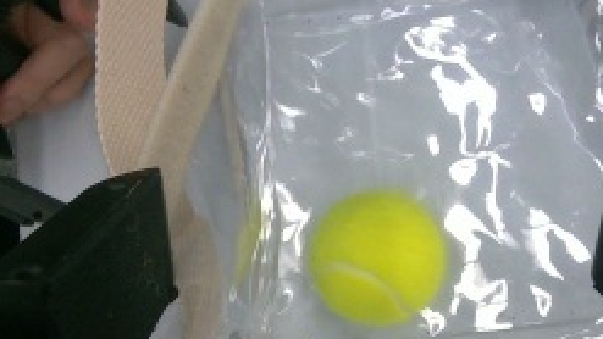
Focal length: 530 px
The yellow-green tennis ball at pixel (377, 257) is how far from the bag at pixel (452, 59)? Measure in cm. 12.8cm
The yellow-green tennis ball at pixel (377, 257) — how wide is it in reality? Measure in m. 0.075m
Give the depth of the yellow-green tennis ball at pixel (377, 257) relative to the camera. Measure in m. 0.290m
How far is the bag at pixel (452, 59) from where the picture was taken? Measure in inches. 12.5in
